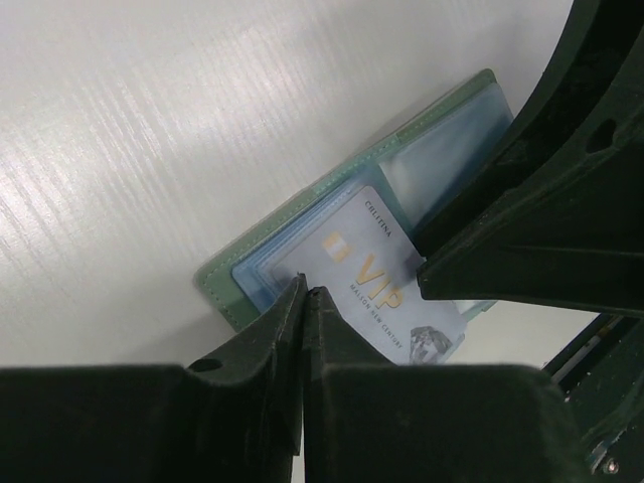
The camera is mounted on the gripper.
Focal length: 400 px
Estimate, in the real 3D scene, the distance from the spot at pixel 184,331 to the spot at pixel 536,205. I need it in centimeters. 13.0 centimeters
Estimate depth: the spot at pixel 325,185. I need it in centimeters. 16.4 centimeters
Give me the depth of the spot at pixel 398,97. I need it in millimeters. 175 millimeters
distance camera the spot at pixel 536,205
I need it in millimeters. 123 millimeters
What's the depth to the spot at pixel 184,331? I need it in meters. 0.148 meters
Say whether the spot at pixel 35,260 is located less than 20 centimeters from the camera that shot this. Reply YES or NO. YES
